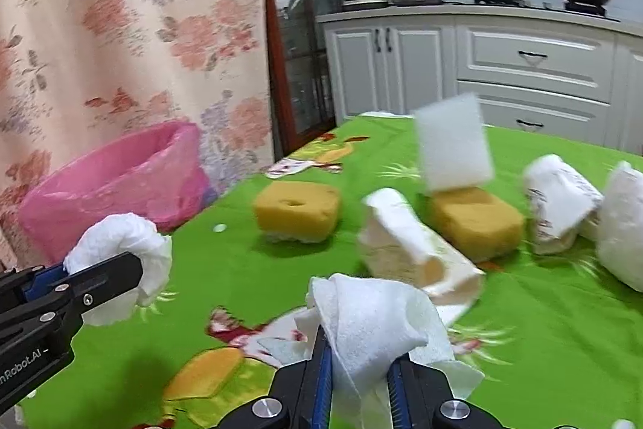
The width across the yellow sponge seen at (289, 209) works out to seven centimetres.
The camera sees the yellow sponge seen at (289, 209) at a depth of twenty-eight centimetres.
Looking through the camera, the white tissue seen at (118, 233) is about sixteen centimetres away.
